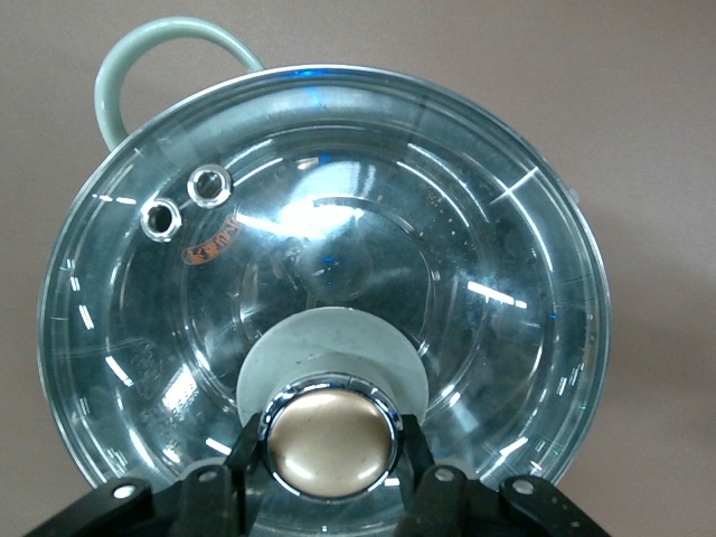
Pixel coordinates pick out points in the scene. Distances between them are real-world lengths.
Q: Based on this photo, what's the distance between the spot at pixel (275, 212) and the spot at pixel (657, 384)?
A: 13.9 inches
Q: What distance separates the spot at pixel (499, 218) from the camera?
A: 7.2 inches
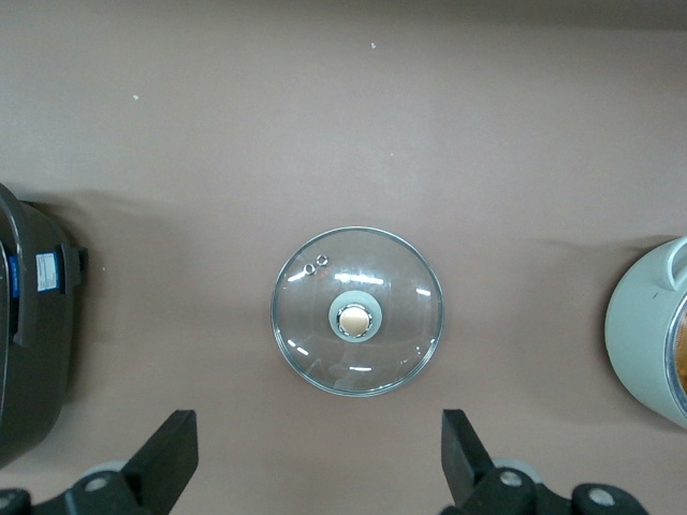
Q: Based on this photo, what's the distance between the spot at pixel (477, 16) and the spot at pixel (584, 246)?
A: 13.4 inches
Q: What distance separates the spot at pixel (58, 283) from the camera?
A: 20.5 inches
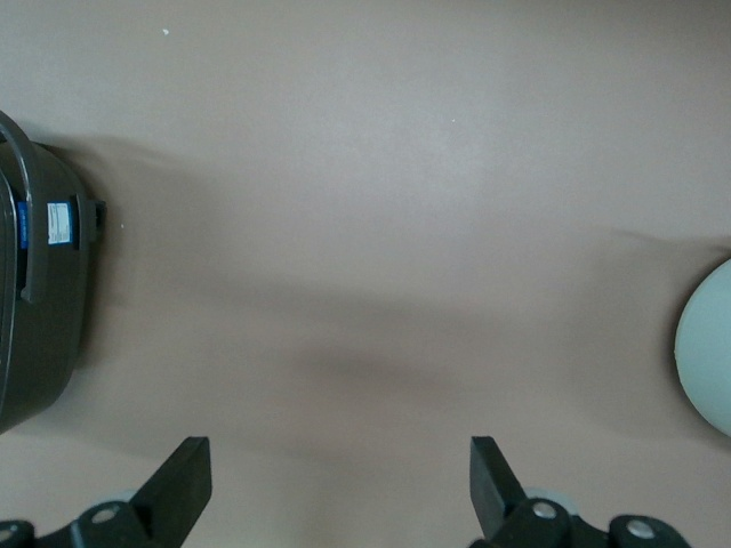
Q: Based on this photo, what's the distance between the spot at pixel (73, 476) and the spot at pixel (426, 209)?
A: 24.9 inches
Q: What distance separates the spot at pixel (73, 476) from the camera?
A: 25.2 inches
